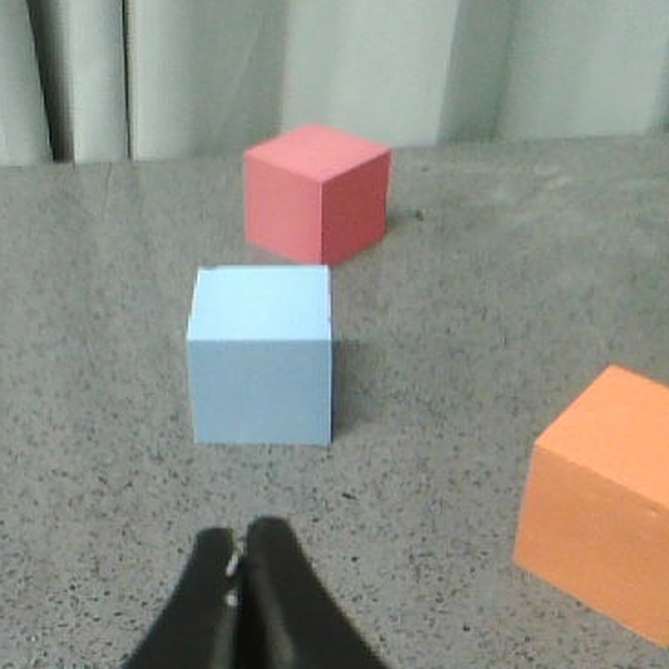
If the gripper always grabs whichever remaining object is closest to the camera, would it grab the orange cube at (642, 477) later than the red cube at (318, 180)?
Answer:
no
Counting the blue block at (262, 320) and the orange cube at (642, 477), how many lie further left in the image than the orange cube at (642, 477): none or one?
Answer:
one
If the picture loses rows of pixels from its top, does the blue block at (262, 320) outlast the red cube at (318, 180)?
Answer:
yes
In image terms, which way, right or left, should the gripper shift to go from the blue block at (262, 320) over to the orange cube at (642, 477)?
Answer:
right
